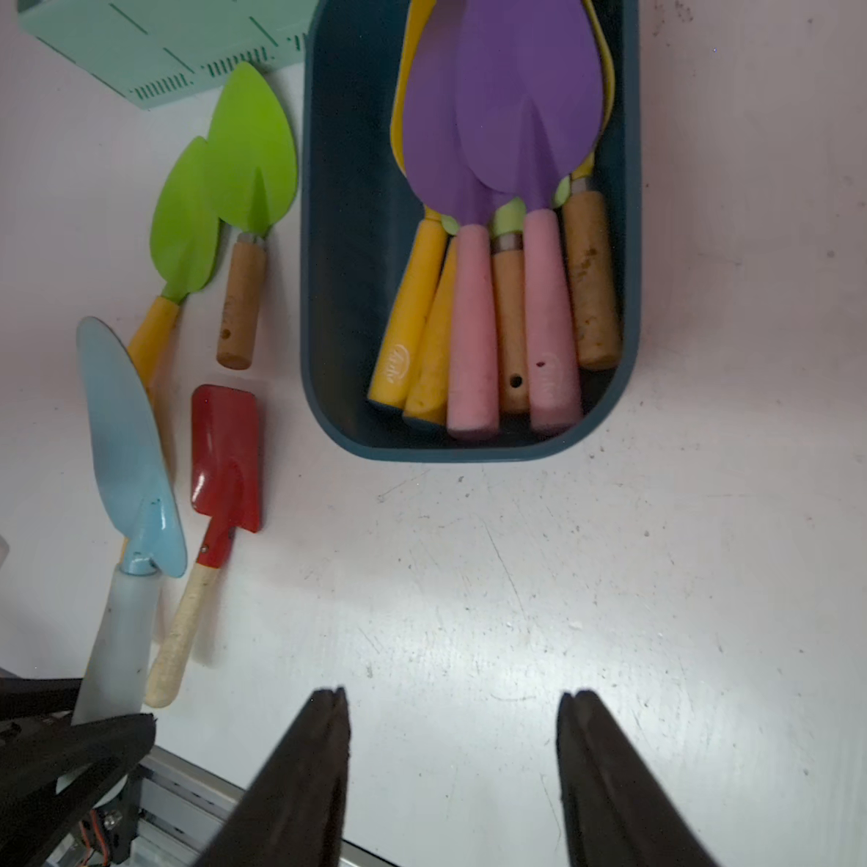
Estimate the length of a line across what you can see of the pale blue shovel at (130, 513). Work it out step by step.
Actual span ≈ 14.1 cm
Edges: (128, 713), (133, 365)
Span in the image = √((133 - 128)² + (713 - 365)²) = 348 px
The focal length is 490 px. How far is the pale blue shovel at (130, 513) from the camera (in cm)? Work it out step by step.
Depth = focal length · actual span / span in the image = 490 · 14.1 / 348 = 19.9 cm
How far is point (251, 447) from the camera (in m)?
0.339
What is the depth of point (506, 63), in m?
0.238
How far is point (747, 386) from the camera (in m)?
0.234
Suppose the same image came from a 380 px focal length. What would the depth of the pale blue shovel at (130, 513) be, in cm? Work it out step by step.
Depth = focal length · actual span / span in the image = 380 · 14.1 / 348 = 15.4 cm
